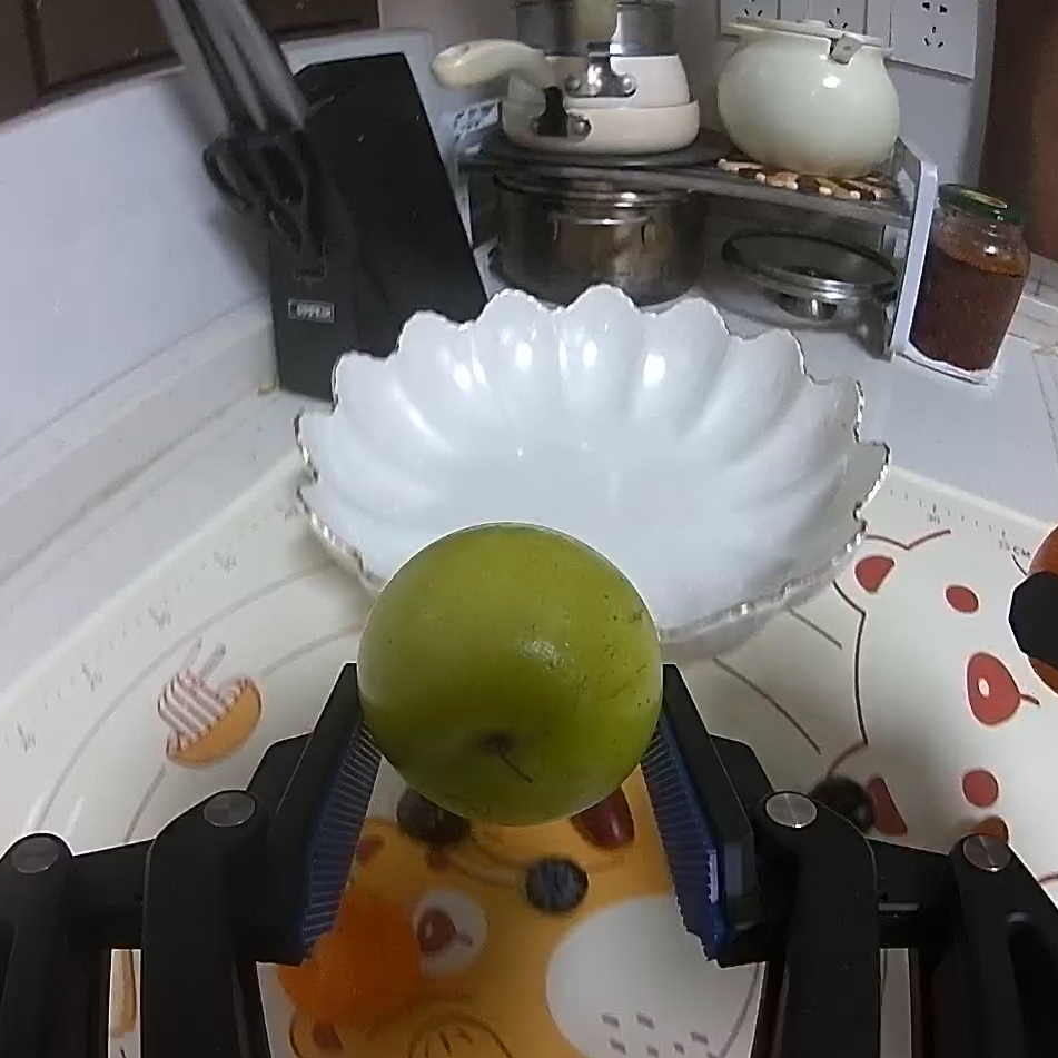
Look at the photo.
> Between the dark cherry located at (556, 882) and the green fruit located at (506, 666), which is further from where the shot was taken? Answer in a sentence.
Given the green fruit located at (506, 666) and the dark cherry located at (556, 882), the farther one from the lens is the dark cherry.
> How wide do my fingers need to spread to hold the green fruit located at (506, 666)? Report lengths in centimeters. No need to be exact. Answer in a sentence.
The green fruit located at (506, 666) measures 4 cm across.
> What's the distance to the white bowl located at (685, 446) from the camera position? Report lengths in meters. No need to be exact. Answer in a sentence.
From where the picture was taken, the white bowl located at (685, 446) is about 0.40 m away.
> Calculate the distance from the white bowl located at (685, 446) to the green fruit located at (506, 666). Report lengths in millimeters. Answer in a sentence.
The distance from the white bowl located at (685, 446) to the green fruit located at (506, 666) is 333 mm.
